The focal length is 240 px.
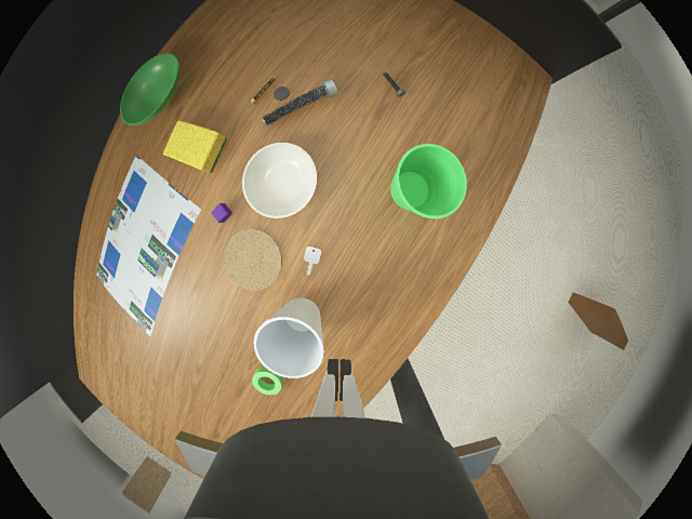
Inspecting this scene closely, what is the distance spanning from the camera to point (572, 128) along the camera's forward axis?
0.899 m

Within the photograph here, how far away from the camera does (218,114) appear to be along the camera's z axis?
31.0 cm

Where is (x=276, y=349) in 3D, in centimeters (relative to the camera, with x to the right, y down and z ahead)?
(-9.3, 12.0, 30.0)

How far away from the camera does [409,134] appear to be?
0.323 meters

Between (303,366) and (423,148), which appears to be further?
(303,366)

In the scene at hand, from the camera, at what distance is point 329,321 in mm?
368

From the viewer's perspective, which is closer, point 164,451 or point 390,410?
point 164,451

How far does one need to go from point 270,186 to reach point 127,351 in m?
0.523

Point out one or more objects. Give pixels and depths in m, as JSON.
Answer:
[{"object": "coaster", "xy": [253, 260], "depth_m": 0.346}, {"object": "bolt", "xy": [303, 101], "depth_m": 0.293}, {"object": "cup", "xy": [291, 340], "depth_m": 0.338}, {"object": "bowl", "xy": [279, 180], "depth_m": 0.328}, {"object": "block", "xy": [222, 213], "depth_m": 0.317}, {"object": "key", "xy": [311, 256], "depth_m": 0.348}]

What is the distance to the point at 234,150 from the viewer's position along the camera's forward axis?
12.69 inches

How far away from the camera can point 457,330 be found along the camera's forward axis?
3.538 ft

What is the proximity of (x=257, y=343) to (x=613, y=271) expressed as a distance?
232.5 centimetres

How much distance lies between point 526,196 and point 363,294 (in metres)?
1.142

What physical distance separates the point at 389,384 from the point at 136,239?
1.204m

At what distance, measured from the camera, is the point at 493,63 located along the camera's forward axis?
296 millimetres

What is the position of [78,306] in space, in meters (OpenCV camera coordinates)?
(-0.726, 0.128, 0.362)

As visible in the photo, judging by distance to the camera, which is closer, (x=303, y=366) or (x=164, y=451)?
(x=303, y=366)

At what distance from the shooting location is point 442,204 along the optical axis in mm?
280
